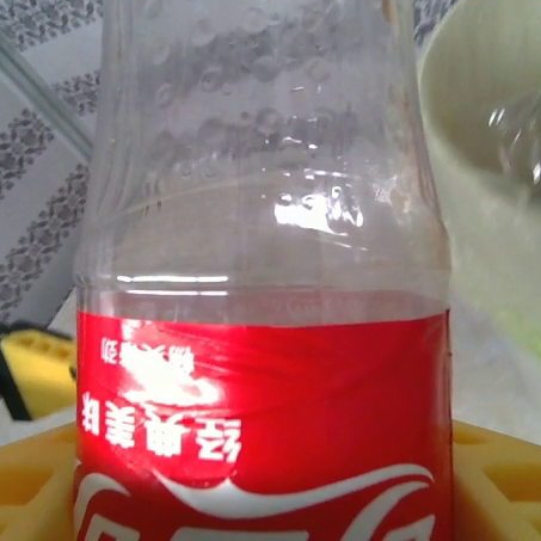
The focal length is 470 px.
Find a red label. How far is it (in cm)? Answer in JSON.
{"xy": [223, 432], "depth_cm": 5.6}
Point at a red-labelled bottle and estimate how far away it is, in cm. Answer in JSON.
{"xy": [330, 397], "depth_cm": 5.7}
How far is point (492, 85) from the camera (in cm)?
30.1
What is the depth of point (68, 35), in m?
0.684
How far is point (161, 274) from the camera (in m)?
0.067
